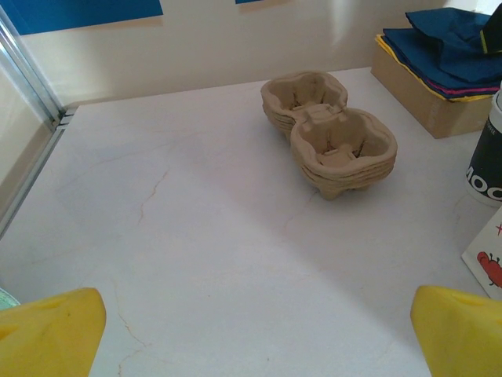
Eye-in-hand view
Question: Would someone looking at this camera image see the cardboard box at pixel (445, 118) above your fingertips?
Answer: Yes.

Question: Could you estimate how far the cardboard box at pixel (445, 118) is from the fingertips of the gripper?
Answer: 420mm.

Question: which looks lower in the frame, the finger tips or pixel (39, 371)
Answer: Pixel (39, 371).

